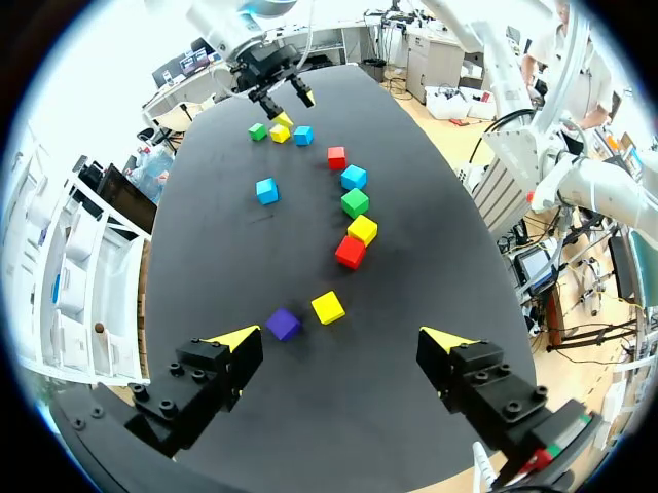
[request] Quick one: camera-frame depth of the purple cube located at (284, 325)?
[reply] 0.253m
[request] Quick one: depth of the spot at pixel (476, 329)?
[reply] 0.246m
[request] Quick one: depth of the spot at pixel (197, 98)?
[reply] 1.968m
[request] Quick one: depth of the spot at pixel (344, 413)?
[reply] 0.224m
